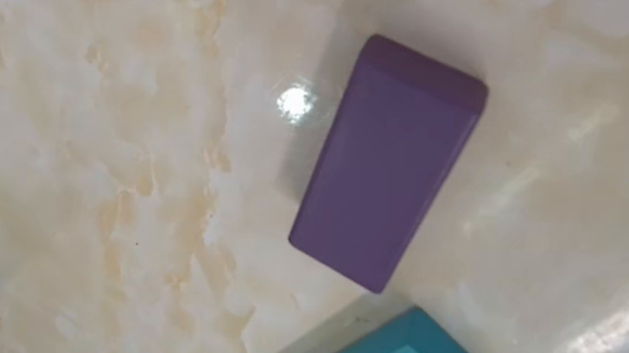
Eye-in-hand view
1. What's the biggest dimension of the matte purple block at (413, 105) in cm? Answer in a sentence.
It's 6.0 cm long.
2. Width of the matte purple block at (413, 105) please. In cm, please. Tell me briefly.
Close to 2.8 cm.
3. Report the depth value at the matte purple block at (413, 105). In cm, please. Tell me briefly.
Around 13.1 cm.
